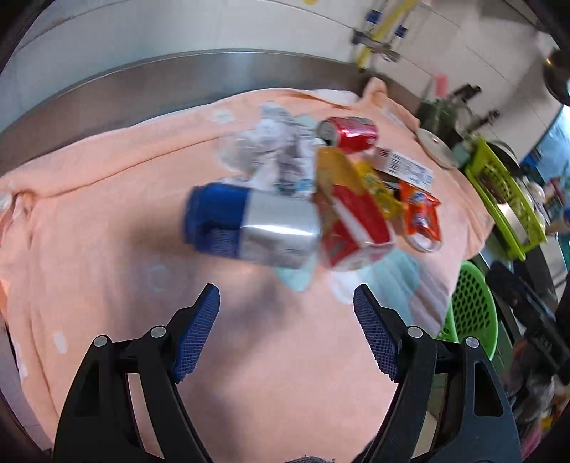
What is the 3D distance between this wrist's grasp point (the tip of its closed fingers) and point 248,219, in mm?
65

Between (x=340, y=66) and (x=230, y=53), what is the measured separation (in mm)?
322

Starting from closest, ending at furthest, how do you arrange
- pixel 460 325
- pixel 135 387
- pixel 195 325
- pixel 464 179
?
1. pixel 195 325
2. pixel 135 387
3. pixel 460 325
4. pixel 464 179

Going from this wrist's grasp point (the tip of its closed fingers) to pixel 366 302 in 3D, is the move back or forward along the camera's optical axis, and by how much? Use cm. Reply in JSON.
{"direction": "back", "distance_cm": 3.6}

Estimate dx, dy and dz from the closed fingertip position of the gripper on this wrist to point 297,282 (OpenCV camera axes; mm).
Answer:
(11, 19, 89)

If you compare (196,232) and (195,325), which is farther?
(196,232)

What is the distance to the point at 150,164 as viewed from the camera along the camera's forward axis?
0.247m

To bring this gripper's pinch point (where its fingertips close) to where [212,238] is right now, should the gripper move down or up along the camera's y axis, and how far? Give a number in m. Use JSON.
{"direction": "up", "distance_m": 0.028}

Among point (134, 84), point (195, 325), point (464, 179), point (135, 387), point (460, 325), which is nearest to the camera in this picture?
point (195, 325)

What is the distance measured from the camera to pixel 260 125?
21.2 centimetres

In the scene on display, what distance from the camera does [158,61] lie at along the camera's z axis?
20.7cm

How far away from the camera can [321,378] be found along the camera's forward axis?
0.170 metres

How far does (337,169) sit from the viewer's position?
0.242 m

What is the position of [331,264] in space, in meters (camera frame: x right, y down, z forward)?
(0.047, 0.037, 0.228)

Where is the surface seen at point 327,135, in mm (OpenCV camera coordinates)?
(68, -157, 338)

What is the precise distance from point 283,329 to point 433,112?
2.771 feet

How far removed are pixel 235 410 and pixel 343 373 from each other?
108 mm

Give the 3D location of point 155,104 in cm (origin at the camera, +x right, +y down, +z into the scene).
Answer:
(-20.9, -19.9, 26.3)

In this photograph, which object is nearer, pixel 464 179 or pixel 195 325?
pixel 195 325

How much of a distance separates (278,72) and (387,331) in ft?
1.557

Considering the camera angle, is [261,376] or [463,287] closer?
[261,376]

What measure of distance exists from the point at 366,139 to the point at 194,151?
0.288 metres

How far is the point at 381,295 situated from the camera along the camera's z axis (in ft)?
0.790

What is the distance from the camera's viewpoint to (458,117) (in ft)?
1.814

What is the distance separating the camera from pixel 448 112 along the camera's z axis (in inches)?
21.75

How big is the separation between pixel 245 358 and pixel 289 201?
14.4 cm

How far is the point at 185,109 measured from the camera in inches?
11.72
